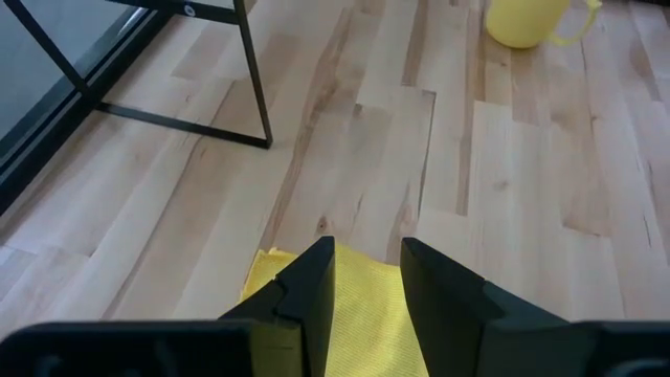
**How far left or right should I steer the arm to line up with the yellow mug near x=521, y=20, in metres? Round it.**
About 0.22 m right, I think.

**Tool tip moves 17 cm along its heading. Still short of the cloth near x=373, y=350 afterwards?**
no

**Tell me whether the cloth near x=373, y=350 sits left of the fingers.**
no

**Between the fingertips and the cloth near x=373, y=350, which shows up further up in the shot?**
The fingertips are further up in the shot.

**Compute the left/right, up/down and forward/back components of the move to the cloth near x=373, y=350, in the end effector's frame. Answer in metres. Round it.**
Shift 0.01 m right, 0.13 m down and 0.09 m forward.

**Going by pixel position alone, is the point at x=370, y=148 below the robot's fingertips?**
No.

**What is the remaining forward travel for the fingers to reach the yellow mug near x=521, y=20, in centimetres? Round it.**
That'd be 37 cm.

